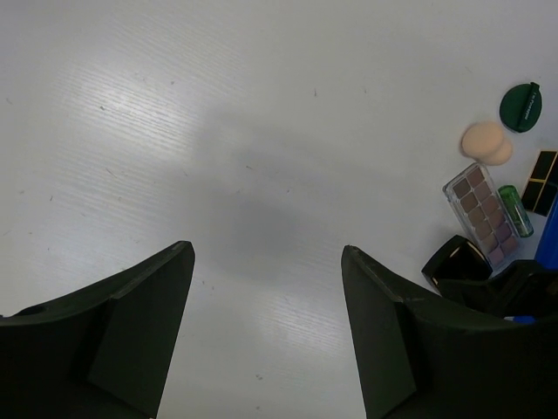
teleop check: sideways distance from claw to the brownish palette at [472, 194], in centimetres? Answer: 22.5 centimetres right
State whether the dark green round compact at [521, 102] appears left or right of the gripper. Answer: right
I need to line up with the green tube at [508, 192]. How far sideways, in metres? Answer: 0.268 metres right
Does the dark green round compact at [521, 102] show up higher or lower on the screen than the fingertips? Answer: higher
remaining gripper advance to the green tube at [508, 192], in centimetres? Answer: approx. 18.6 centimetres
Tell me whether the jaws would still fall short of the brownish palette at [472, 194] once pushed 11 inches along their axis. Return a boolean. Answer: false
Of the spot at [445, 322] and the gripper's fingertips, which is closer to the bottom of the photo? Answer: the spot at [445, 322]
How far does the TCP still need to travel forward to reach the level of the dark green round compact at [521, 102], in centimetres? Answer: approx. 25.3 centimetres
